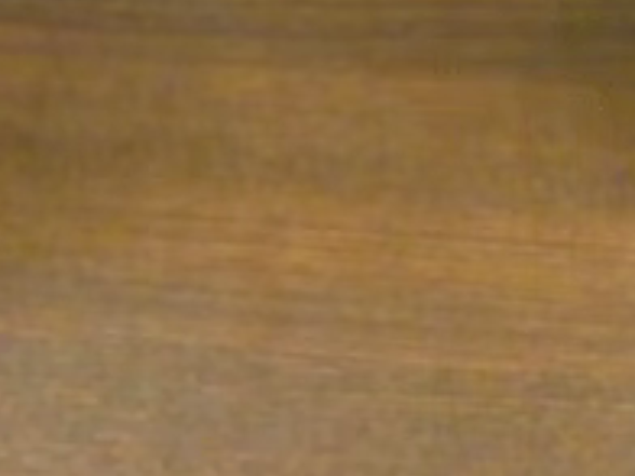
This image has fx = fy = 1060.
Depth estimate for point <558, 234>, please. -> 32.0 cm
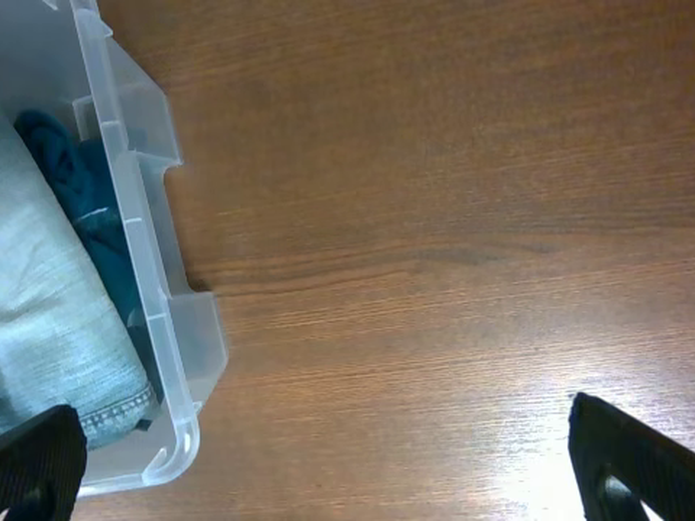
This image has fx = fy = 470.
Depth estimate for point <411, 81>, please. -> 35.8 cm
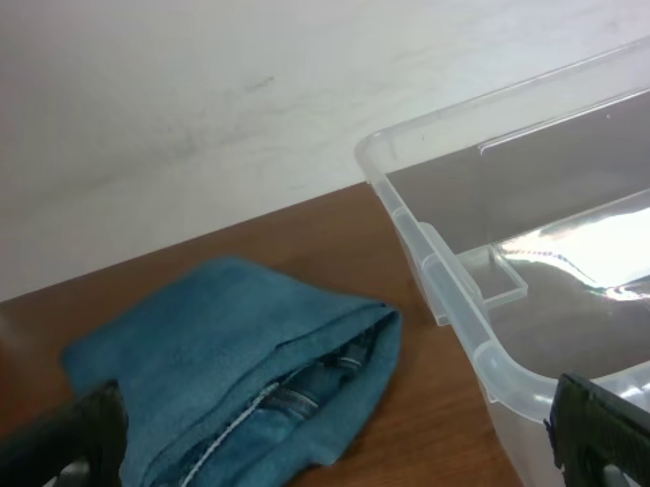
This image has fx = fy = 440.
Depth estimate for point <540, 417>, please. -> 12.1 cm
